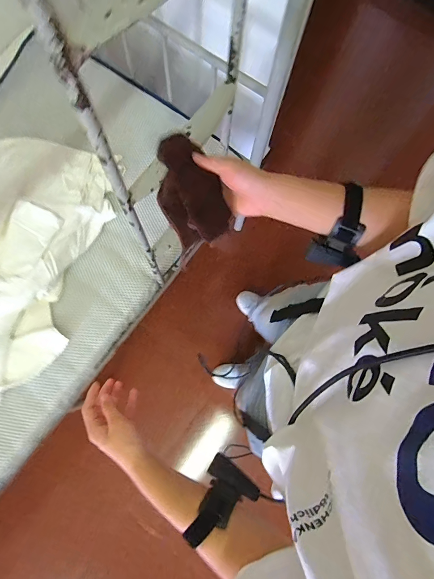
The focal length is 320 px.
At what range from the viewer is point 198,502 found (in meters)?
0.37

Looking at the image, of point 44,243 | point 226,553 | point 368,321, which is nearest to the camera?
point 368,321

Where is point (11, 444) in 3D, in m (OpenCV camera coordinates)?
(-0.554, 0.418, 0.827)

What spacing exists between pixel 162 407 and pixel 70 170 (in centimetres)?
97.0

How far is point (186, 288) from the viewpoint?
4.622 feet

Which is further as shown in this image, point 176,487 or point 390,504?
point 176,487

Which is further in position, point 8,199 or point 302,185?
point 8,199

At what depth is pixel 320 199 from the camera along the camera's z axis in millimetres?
407

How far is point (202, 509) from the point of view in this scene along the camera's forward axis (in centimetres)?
36.5

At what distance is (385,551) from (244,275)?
1243 millimetres

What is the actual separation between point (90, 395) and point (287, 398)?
0.28m

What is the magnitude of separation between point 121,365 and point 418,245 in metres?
1.22

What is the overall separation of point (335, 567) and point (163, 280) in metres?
0.80

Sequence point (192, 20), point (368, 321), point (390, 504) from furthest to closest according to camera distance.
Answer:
point (192, 20), point (368, 321), point (390, 504)

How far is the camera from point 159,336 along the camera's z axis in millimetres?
1405

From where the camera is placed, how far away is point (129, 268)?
0.93m

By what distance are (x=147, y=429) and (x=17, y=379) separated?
63.3 cm

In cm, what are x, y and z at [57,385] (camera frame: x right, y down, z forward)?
(-44.3, 26.5, 86.2)

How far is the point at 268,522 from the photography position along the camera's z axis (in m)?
0.37

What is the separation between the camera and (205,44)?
44.14 inches

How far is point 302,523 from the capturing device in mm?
263

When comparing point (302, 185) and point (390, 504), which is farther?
point (302, 185)

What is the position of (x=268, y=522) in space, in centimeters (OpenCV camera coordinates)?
(6.0, 27.4, 37.3)
